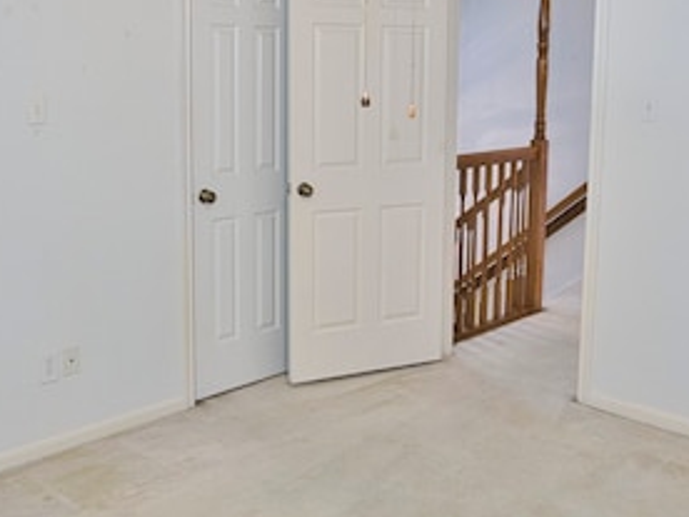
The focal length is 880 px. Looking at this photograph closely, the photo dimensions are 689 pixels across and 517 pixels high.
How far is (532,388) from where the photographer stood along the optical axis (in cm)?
391

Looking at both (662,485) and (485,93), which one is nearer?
(662,485)

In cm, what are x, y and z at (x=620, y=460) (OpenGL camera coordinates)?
(100, -72, -323)

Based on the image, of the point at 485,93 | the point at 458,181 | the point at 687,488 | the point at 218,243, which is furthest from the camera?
the point at 485,93

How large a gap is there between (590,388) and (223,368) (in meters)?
1.56

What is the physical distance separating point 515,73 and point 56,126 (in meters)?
3.93

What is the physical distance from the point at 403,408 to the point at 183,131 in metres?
1.45

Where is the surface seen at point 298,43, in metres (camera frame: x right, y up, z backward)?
(-0.19, 0.91, -3.64)

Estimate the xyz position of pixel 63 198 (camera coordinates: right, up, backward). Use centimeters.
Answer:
(-100, 22, -319)

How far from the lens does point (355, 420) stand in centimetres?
358

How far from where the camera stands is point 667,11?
3232 mm

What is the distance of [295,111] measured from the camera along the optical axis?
371 cm

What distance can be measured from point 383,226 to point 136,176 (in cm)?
117

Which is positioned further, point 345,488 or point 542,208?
point 542,208

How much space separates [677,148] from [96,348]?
7.68 feet

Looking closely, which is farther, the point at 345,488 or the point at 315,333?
the point at 315,333

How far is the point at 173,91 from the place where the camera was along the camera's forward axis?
3.43 m

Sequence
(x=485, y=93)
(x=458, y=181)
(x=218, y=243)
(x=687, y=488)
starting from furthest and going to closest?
(x=485, y=93) → (x=458, y=181) → (x=218, y=243) → (x=687, y=488)

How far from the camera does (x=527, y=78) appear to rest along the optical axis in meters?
6.17

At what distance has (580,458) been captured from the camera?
3.24m

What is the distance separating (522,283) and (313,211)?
1.69 meters

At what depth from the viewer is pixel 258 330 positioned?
3968 millimetres

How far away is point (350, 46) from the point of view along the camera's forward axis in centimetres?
375
